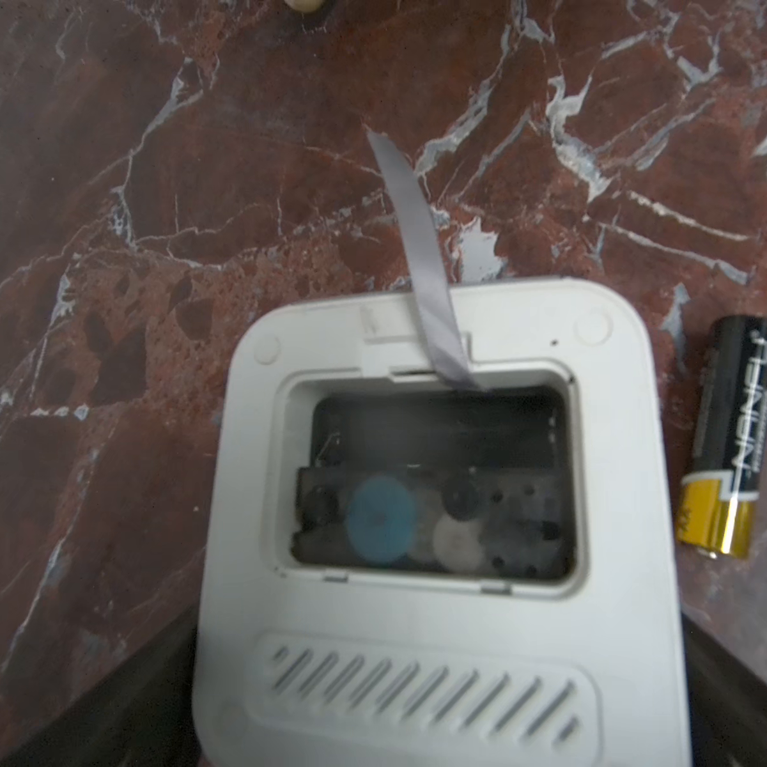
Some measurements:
In image terms, the vertical direction the battery must move to reach the alarm is down.
The battery, when compared with the alarm in the photo, sits on the right.
